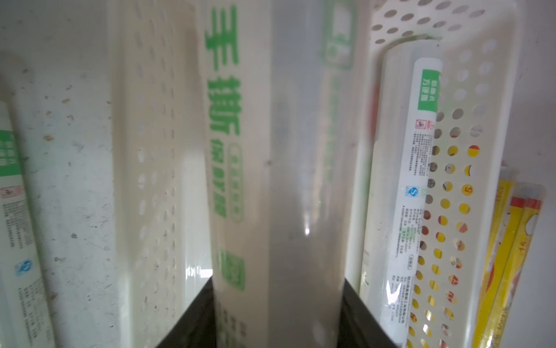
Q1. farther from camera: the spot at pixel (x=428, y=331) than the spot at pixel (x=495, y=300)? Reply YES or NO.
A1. NO.

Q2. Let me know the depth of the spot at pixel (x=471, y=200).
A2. 157mm.

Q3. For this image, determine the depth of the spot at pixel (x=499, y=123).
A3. 146mm.

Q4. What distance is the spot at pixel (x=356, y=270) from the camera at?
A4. 207mm.

